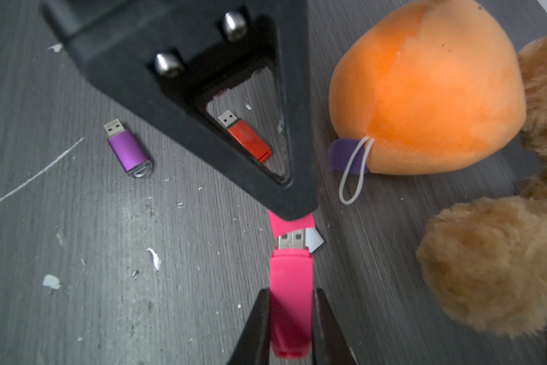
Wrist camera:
Input: What size is the purple usb drive at <136, 162> along its longest edge in millimetres?
Output: 52 mm
